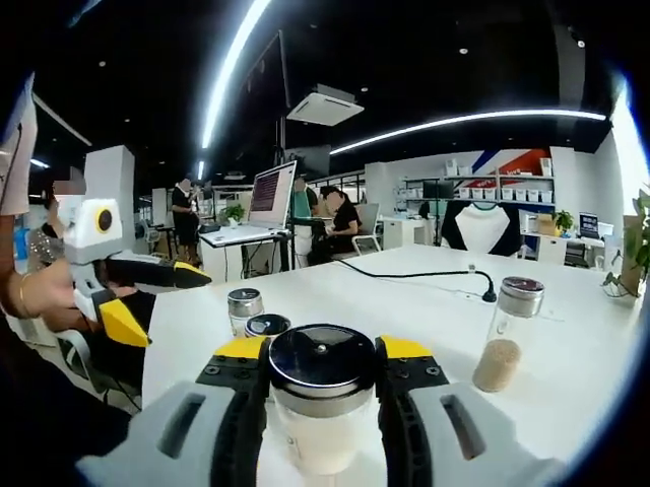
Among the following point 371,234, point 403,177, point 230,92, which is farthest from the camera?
point 403,177

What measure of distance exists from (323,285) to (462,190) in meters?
5.034

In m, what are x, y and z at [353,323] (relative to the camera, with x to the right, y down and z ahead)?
(0.053, 0.137, 0.341)

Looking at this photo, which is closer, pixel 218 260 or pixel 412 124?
pixel 218 260

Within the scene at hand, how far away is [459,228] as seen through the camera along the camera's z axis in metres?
0.979

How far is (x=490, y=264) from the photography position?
62.2cm

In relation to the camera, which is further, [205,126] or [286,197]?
[205,126]

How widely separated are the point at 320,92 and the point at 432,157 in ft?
11.689

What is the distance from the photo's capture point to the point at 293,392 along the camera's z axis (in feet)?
0.246

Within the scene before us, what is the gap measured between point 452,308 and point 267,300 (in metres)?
0.385

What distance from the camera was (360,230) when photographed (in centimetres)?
229.0

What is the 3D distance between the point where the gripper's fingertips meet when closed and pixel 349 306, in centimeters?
29.1

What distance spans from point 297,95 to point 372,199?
360.6cm

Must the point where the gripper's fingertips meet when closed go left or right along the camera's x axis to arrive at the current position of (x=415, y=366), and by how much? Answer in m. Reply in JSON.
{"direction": "right", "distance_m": 0.026}

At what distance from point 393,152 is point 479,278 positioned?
542.5 cm

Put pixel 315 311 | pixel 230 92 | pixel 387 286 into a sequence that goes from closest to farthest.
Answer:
pixel 315 311 < pixel 387 286 < pixel 230 92

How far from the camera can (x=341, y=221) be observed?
2.163 m

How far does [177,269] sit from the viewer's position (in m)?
0.200

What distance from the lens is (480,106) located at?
2.342 meters

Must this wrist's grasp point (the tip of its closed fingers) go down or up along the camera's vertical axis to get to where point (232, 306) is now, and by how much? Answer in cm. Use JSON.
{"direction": "down", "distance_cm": 2.2}

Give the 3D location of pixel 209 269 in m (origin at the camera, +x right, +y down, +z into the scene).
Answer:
(-1.082, 0.258, 1.834)

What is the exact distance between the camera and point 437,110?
2.911 meters

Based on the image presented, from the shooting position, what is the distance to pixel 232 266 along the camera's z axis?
6.210 feet

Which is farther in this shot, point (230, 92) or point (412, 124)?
point (412, 124)

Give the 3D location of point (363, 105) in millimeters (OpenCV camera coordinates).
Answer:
(698, -2389, 3109)

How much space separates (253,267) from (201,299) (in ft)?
7.373

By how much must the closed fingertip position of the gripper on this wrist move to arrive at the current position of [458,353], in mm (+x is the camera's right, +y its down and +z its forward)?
(174, 97, 91)
